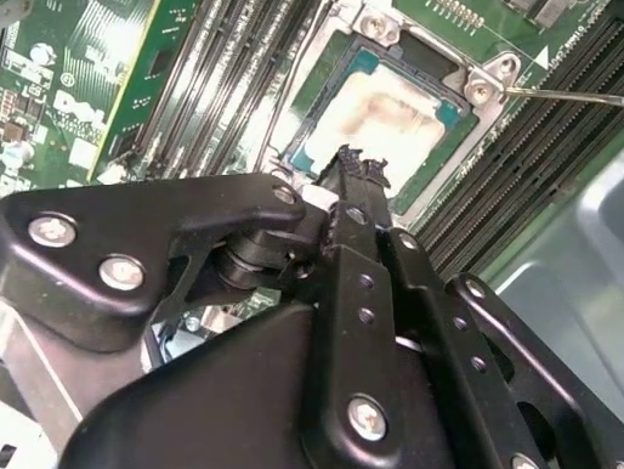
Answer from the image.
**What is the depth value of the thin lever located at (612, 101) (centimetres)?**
12.8 centimetres.

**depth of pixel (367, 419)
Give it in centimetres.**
It's about 6.3 centimetres away.

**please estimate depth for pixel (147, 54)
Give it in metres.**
Close to 0.145 metres.

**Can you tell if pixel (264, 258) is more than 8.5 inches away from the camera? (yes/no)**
no

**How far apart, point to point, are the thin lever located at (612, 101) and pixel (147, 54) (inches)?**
Straight line: 5.3 inches.

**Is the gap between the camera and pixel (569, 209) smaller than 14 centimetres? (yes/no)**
no

